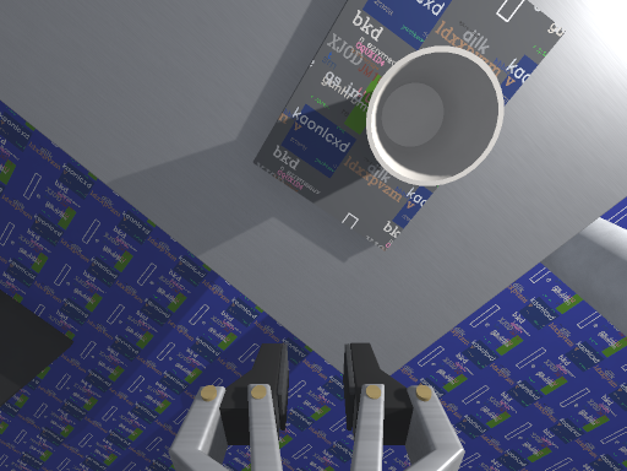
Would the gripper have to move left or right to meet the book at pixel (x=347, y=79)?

Right

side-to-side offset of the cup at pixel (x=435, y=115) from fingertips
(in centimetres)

9.4 centimetres to the right

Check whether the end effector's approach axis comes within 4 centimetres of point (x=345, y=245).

No

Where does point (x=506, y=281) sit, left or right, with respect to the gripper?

Right

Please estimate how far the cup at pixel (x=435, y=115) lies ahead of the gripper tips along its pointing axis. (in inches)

7.8 inches

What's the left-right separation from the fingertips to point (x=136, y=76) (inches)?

6.3 inches to the left

